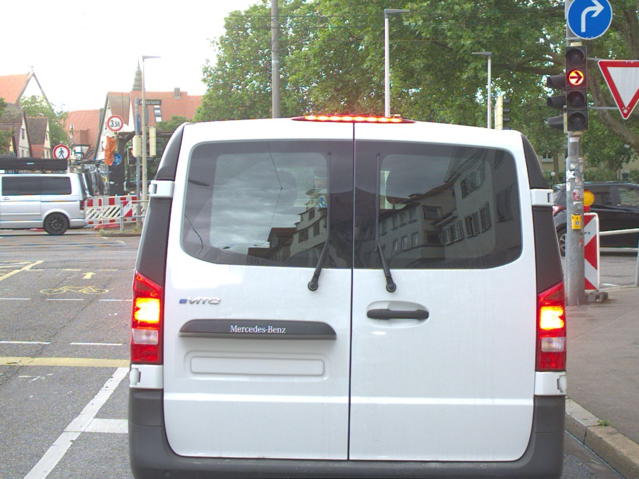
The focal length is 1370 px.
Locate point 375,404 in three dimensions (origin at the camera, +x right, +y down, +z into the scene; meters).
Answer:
(0.22, 0.66, 5.47)

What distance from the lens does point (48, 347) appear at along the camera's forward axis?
1319cm

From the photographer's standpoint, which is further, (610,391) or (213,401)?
(610,391)

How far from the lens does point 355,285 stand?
544 centimetres

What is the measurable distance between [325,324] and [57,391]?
18.4 feet

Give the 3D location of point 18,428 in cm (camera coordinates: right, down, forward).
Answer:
(-198, 124, 904)

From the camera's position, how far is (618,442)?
26.9 ft

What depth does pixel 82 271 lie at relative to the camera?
76.8 ft

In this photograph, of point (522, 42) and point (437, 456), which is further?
point (522, 42)

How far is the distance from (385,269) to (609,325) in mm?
10439

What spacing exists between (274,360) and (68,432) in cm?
376

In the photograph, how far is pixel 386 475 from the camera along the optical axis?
546cm

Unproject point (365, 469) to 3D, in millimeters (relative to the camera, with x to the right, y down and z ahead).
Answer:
(184, 913, 5470)

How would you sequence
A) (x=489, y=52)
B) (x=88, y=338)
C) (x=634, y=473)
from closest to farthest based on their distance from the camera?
1. (x=634, y=473)
2. (x=88, y=338)
3. (x=489, y=52)

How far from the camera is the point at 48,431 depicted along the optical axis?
29.3 ft

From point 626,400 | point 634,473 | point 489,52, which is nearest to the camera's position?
point 634,473

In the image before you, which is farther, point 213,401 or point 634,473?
point 634,473

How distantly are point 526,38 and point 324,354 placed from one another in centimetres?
3832

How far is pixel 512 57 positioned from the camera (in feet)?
161

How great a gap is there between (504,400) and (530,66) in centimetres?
4488

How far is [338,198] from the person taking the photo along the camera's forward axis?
548 cm

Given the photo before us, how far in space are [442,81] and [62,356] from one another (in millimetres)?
42792

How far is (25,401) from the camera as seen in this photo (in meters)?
10.1
